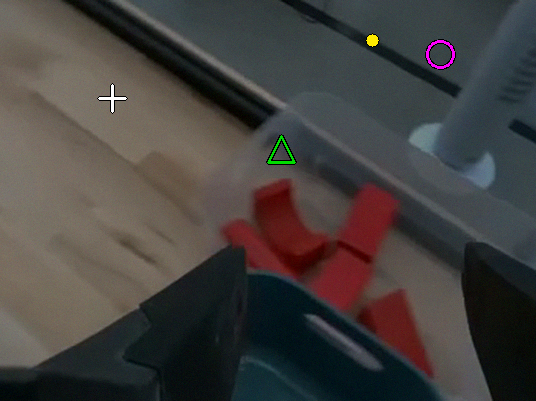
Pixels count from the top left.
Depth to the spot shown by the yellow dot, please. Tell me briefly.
Approximately 202.9 cm.
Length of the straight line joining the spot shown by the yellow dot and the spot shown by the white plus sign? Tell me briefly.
They're about 179.3 cm apart.
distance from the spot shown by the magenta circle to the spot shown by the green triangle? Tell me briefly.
~192.4 cm
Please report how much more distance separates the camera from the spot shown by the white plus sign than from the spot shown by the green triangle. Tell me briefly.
It's 5.8 cm deeper.
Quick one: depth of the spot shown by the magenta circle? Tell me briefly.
About 205.5 cm.
